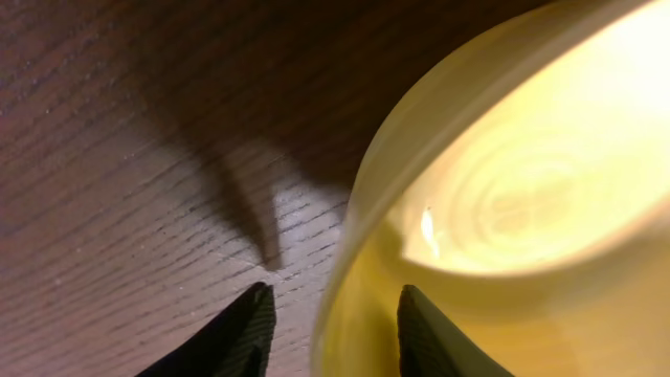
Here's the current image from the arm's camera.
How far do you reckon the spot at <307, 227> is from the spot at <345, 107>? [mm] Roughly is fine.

36

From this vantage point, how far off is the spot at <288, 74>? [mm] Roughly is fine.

75

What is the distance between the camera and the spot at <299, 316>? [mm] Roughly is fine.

114

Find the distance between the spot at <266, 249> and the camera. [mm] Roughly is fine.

99

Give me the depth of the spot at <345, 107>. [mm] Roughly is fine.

79

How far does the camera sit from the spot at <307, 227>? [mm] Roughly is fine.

96

